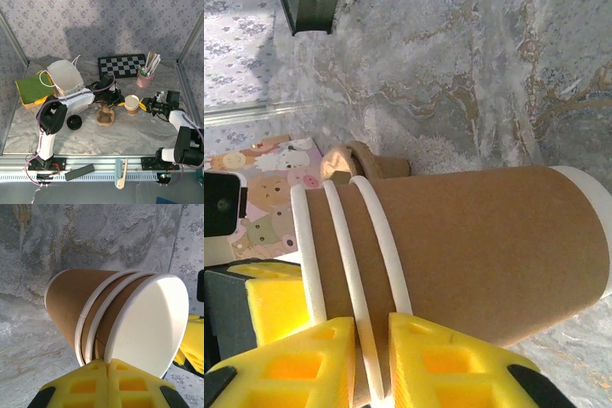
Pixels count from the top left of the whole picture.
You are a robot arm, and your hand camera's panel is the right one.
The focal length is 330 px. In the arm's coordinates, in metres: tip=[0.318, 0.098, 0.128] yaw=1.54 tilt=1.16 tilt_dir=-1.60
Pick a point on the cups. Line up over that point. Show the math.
Cups: pixel (486, 247)
Where the gripper would land: (463, 297)
Gap right in the picture: about -0.005 m (measured parallel to the ground, though from here the point appears right of the landing spot)
Gap up in the picture: about 0.012 m
Picture right, in the arm's axes = (cos(yaw), sin(yaw)) = (cos(1.54), sin(1.54)) = (0.031, 1.000)
Picture up, in the arm's axes = (-sin(yaw), cos(yaw)) = (-1.000, 0.031)
Move = gap right * picture right + gap up * picture up = -0.005 * (0.031, 1.000) + 0.012 * (-1.000, 0.031) = (-0.012, -0.005) m
Goal = tip + move = (0.318, 0.098) + (-0.012, -0.005) = (0.306, 0.093) m
Length of the move = sqrt((-0.012)^2 + (-0.005)^2) = 0.013 m
Lined up before moving (within 0.02 m)? 0.013 < 0.02, so yes
